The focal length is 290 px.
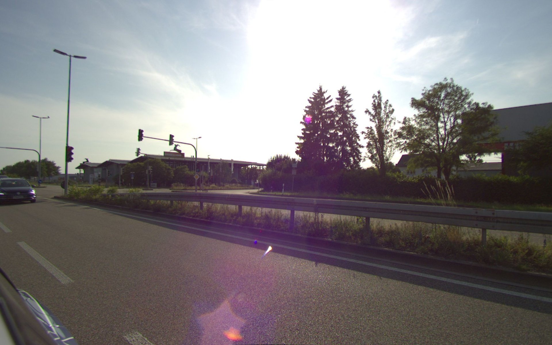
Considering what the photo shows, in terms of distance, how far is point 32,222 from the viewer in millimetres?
9675

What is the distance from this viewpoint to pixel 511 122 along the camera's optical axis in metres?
29.4

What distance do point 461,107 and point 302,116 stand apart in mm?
25059

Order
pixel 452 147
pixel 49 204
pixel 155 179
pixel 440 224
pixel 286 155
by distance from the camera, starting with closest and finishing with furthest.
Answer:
1. pixel 440 224
2. pixel 49 204
3. pixel 452 147
4. pixel 286 155
5. pixel 155 179

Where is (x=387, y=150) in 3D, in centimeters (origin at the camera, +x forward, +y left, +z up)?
(3002, -1209, 215)

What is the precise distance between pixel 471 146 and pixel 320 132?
76.1ft

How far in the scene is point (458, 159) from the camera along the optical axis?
25616 millimetres

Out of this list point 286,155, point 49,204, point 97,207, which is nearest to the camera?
point 97,207

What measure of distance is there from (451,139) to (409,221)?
25130mm

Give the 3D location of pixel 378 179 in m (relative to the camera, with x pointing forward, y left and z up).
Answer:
(29.70, -11.09, -0.84)

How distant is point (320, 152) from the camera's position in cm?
4314

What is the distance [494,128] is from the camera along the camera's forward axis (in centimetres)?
2593

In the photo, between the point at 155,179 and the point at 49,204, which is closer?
the point at 49,204

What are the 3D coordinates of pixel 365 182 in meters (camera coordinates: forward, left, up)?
(30.37, -9.89, -1.13)

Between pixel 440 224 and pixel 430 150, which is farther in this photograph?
pixel 430 150

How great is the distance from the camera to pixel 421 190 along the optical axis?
86.6 feet

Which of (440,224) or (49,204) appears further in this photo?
(49,204)

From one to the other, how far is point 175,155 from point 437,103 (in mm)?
65244

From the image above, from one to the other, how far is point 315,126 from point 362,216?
38659mm

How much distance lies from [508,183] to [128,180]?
63431 millimetres

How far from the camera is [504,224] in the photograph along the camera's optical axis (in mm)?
4436

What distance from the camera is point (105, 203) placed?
14.6 metres

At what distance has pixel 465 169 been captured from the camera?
25682 millimetres
